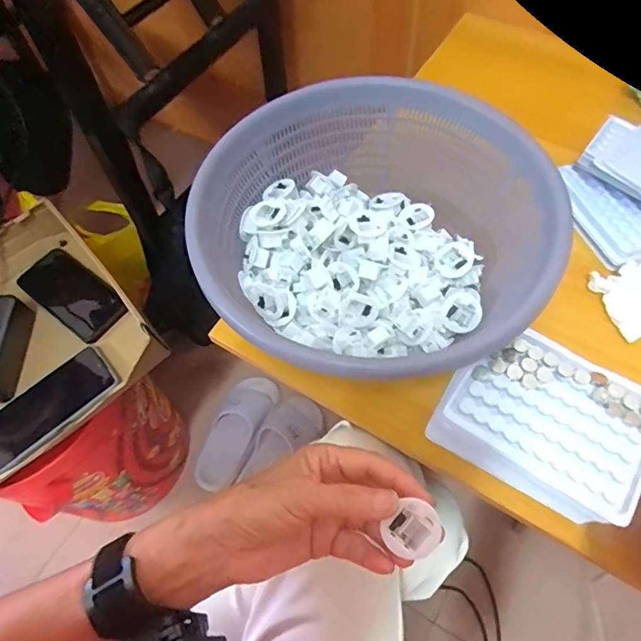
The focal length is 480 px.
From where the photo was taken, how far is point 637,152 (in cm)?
48.5

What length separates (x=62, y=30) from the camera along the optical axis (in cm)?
59.9

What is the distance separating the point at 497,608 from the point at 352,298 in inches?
25.32

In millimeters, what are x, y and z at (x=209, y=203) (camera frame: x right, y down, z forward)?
(-92, -97, 395)

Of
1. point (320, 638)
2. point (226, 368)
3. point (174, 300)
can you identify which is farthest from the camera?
point (226, 368)

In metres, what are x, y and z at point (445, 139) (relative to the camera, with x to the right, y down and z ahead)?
(0.115, -0.167, 0.439)

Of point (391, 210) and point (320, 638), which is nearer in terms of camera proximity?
point (320, 638)

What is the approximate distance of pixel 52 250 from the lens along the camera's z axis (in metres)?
0.688

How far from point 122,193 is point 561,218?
631 mm

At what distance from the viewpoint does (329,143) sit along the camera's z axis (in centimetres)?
48.2

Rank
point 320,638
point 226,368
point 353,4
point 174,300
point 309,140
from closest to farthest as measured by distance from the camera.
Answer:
1. point 320,638
2. point 309,140
3. point 353,4
4. point 174,300
5. point 226,368

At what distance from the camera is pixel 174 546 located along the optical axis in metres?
0.271

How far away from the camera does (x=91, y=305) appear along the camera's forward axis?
1115 mm

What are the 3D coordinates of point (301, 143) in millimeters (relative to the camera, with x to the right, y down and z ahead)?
(-18, -175, 469)

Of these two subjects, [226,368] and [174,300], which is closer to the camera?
[174,300]

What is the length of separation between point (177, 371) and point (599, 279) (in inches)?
30.37

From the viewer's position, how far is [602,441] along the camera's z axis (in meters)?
0.328

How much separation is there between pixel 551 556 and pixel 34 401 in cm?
78.5

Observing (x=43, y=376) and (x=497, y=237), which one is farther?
(x=43, y=376)

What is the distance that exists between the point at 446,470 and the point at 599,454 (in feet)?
0.402

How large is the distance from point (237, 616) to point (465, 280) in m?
0.354

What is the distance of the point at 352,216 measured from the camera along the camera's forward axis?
42.5 centimetres

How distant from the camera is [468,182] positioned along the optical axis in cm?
44.1
